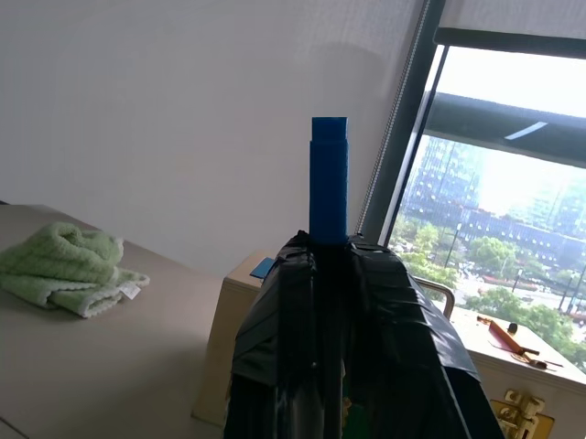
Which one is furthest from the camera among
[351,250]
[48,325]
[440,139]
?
[440,139]

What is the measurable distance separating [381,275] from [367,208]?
2.168 feet

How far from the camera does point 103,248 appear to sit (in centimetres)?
43.6

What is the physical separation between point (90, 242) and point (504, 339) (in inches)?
17.46

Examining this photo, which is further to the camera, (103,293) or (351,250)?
(103,293)

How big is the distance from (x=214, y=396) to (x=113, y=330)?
158mm

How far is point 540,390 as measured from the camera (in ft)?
0.862

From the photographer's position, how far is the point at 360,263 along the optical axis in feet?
0.254

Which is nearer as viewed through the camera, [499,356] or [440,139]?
[499,356]

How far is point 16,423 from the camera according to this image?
24.4cm

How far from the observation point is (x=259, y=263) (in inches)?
13.15

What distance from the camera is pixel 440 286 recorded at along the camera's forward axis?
32.7cm

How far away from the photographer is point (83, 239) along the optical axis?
1.386ft

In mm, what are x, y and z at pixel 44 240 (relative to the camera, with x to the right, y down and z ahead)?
(-265, 23, 384)

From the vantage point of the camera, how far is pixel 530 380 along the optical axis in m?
0.264

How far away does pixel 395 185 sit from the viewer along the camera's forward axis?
709mm

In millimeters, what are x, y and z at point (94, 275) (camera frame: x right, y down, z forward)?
(-223, 64, 410)

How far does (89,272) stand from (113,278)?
2.8 cm

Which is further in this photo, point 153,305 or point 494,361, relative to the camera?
point 153,305

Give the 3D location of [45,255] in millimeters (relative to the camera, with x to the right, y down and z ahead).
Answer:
(-265, 39, 386)

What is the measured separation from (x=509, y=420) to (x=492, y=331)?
74 mm

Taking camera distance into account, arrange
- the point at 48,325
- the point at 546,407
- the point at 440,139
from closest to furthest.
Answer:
the point at 546,407
the point at 48,325
the point at 440,139

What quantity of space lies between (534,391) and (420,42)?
2.120 ft
